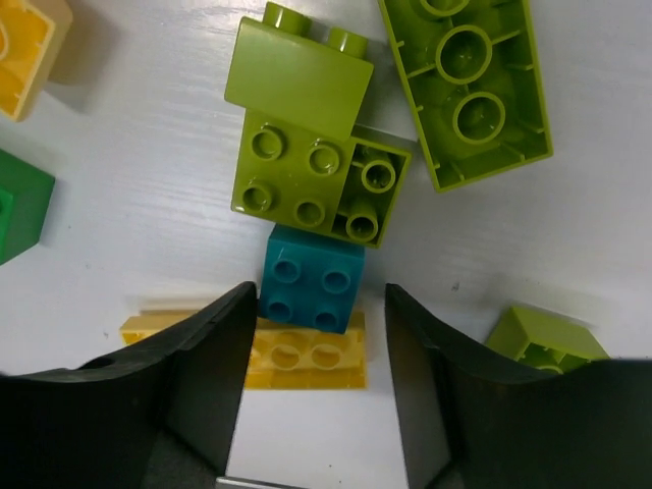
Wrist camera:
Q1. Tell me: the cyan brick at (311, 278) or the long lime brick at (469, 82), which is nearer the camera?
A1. The long lime brick is closest.

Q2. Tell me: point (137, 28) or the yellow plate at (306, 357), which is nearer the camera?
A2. Point (137, 28) is closest.

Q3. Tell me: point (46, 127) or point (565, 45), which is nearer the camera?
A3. Point (565, 45) is closest.

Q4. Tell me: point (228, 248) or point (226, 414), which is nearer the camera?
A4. Point (226, 414) is closest.

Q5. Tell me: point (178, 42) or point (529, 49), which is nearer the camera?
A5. Point (529, 49) is closest.

